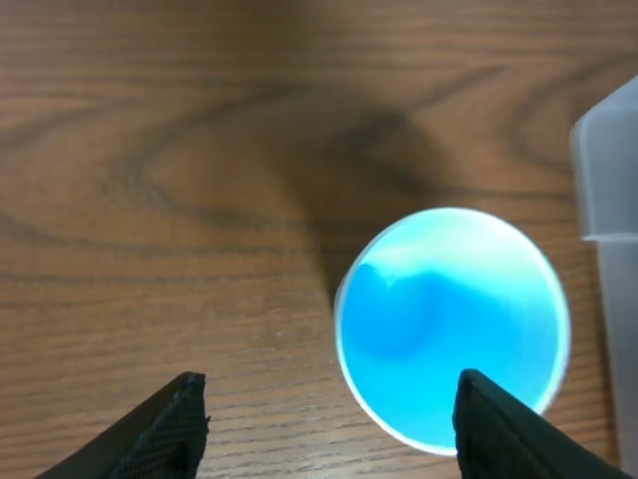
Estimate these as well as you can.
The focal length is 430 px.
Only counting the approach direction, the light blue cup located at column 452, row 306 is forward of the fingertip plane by 10 cm.
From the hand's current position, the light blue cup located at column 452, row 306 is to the right.
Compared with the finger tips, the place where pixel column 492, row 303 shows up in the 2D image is higher.
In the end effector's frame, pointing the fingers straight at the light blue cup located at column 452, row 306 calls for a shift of 6 cm right and 4 cm down.
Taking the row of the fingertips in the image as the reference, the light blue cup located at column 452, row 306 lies above it.
